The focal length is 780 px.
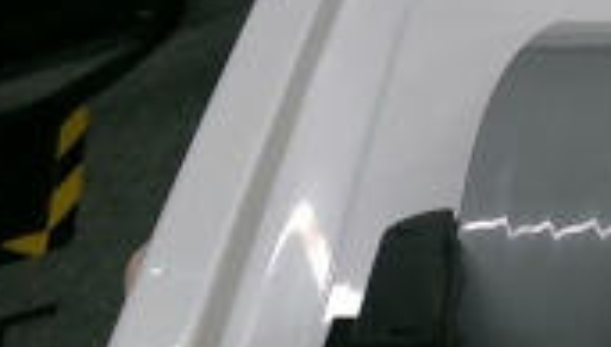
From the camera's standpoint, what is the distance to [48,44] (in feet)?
5.563

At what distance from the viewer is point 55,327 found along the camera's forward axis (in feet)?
4.211

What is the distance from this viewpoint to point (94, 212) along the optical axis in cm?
142.5

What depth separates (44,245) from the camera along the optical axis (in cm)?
140.3

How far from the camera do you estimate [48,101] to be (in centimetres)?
161.8

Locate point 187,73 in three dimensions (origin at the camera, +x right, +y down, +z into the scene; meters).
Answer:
(-0.215, -0.189, 1.600)

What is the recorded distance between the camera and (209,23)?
1.691 m

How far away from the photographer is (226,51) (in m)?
1.611

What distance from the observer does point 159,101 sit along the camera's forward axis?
157.0 cm

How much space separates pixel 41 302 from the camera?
1328 millimetres
